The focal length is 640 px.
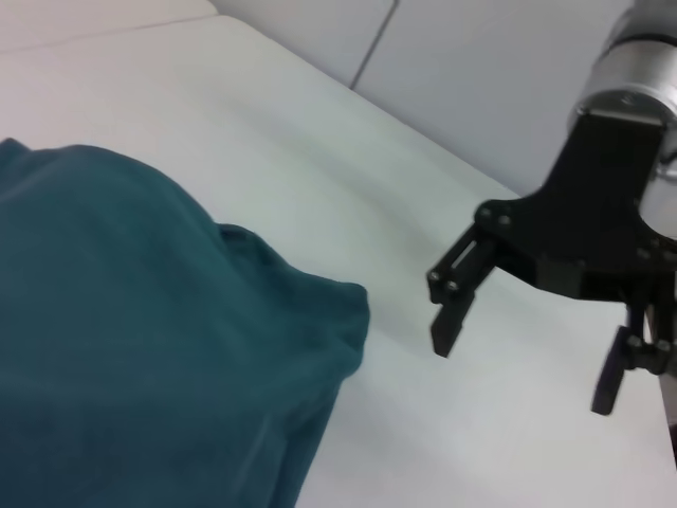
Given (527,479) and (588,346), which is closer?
(527,479)

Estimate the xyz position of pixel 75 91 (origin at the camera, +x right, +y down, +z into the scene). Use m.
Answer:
(-0.186, -0.121, 0.473)

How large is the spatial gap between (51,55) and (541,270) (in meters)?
0.408

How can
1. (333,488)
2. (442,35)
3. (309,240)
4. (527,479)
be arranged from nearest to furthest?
(333,488) < (527,479) < (309,240) < (442,35)

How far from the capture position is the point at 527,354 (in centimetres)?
48.2

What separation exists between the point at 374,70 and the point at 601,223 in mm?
517

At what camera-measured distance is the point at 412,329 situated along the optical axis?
1.432 ft

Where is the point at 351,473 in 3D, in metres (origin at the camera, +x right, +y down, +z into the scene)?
(0.010, 0.106, 0.317)

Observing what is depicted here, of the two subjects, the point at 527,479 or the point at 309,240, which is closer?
the point at 527,479

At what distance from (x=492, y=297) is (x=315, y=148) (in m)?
0.207

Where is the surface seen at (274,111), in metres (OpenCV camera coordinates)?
(-0.054, -0.138, 0.610)

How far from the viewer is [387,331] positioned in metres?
0.421

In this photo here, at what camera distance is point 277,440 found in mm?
309

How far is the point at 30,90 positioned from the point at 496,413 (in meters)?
0.379

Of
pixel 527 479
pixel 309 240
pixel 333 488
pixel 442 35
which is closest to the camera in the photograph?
pixel 333 488

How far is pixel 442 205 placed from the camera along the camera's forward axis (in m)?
0.618

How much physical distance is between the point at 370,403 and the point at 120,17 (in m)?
0.455

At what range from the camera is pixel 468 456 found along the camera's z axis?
0.366 metres

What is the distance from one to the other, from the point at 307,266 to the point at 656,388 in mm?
317

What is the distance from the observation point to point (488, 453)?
37.6 cm

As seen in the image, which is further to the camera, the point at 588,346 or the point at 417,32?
the point at 417,32

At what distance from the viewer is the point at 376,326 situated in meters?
0.419

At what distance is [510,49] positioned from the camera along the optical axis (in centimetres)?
67.2
